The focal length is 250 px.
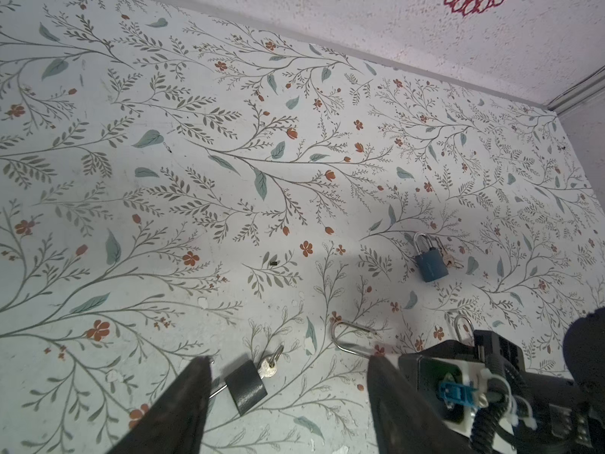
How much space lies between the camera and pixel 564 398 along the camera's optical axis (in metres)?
0.187

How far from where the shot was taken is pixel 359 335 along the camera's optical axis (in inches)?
11.48

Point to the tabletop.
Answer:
(145, 243)

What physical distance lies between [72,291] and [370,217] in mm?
326

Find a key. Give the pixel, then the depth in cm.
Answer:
(269, 365), 24.6 cm

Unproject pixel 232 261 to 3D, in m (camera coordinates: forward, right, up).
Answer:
(0.264, -0.075, -0.034)

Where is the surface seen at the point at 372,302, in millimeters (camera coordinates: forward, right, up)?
(311, 82, -85)

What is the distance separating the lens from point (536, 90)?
661mm

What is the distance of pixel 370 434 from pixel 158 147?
1.180 feet

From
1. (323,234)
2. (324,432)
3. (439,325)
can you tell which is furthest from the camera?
(439,325)

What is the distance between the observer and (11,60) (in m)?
0.242

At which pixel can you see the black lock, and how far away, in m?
(248, 387), 0.226 m

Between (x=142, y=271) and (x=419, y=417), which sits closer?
(x=419, y=417)

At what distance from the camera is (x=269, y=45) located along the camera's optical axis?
0.381 m

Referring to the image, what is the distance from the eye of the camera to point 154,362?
8.45 inches

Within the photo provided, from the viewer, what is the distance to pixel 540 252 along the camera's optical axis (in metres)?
0.463

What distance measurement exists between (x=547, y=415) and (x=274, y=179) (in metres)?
0.298

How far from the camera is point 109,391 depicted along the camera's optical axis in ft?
0.648

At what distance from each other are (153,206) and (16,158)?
123mm

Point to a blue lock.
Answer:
(430, 265)

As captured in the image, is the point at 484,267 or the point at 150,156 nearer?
the point at 150,156
